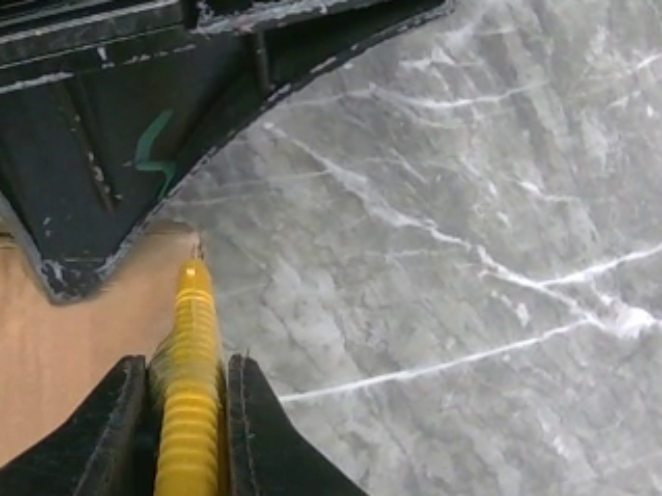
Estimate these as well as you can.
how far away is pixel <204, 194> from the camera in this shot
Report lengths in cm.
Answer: About 28.2 cm
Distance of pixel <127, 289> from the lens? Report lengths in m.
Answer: About 0.212 m
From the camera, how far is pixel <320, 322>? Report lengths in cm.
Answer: About 30.2 cm
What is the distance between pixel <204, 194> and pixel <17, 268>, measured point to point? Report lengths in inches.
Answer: About 3.6 in
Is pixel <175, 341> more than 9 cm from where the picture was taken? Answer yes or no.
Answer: Yes
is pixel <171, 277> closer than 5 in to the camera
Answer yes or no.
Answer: No
